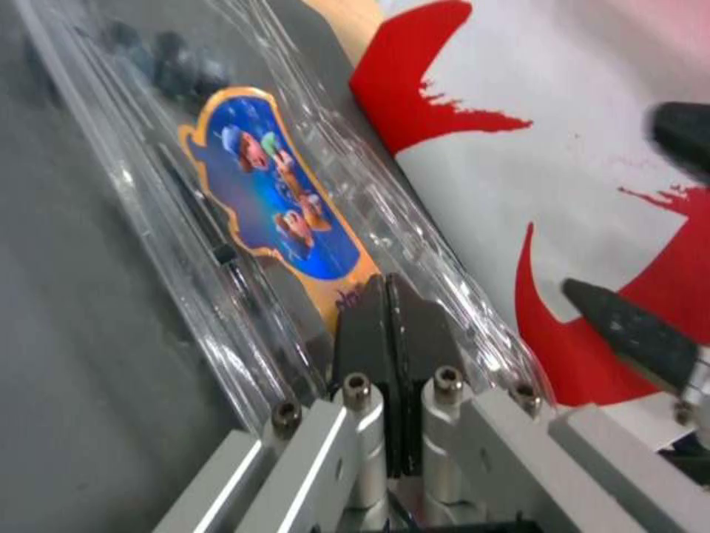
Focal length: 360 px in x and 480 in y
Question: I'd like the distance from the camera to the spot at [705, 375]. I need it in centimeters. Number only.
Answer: 16.0

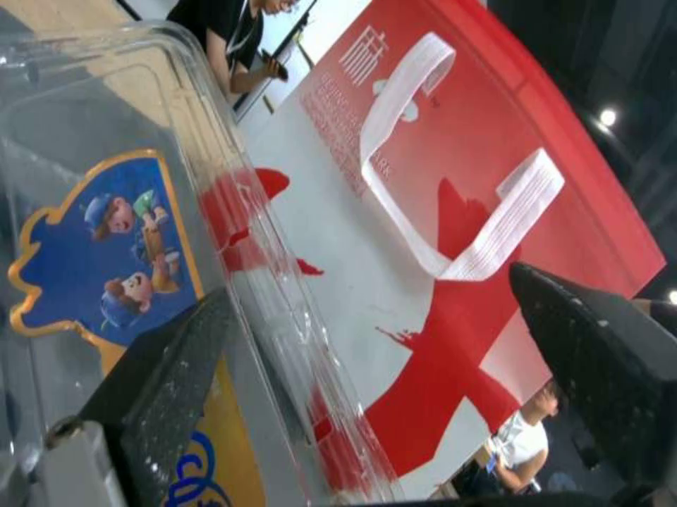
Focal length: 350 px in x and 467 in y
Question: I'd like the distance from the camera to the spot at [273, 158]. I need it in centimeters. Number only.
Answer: 32.8

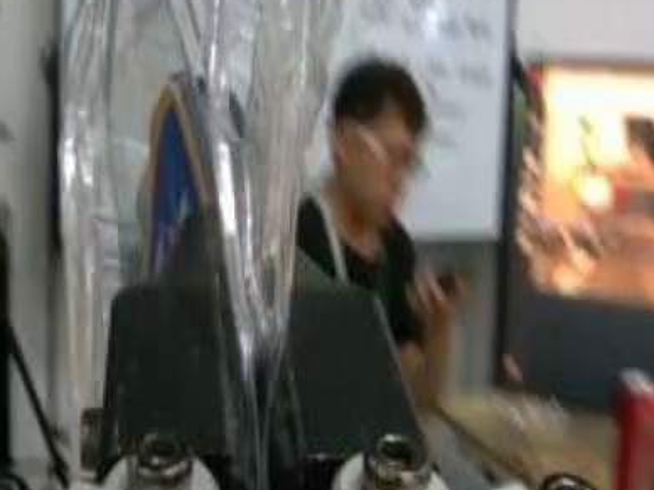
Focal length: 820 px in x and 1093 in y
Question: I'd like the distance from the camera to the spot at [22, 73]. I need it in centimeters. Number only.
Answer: 216.1

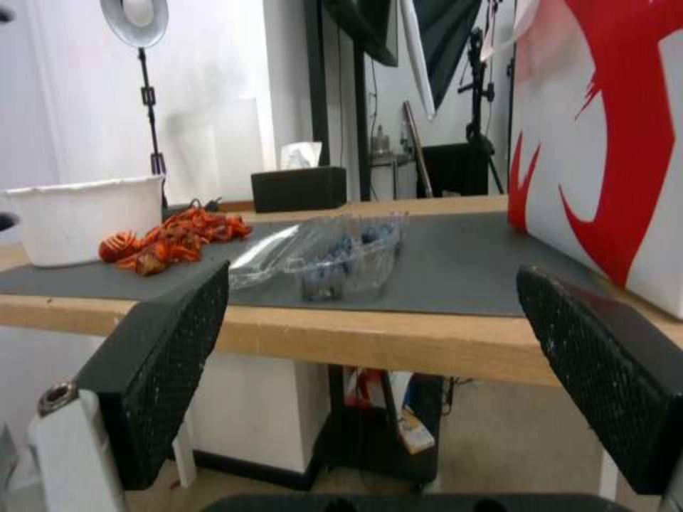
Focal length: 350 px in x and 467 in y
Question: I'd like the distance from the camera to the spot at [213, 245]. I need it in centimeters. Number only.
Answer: 56.9

